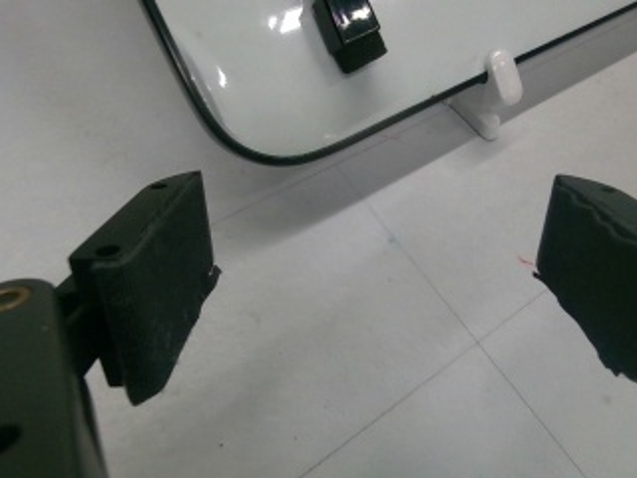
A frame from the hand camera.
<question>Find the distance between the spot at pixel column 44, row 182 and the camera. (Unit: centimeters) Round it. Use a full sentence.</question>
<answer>Seen from the camera, the spot at pixel column 44, row 182 lies at a depth of 18 cm.</answer>
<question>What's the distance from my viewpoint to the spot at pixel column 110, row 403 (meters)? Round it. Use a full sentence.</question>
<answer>From where the picture was taken, the spot at pixel column 110, row 403 is about 0.14 m away.</answer>
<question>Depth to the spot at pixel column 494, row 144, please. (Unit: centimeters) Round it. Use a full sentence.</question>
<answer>The estimated depth of the spot at pixel column 494, row 144 from the camera is 19 cm.</answer>
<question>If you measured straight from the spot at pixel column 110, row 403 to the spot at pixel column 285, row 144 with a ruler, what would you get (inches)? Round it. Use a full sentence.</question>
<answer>The distance from the spot at pixel column 110, row 403 to the spot at pixel column 285, row 144 is 4 in.</answer>
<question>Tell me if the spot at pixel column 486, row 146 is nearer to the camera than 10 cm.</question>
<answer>no</answer>
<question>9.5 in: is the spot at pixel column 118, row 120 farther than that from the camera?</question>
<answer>no</answer>
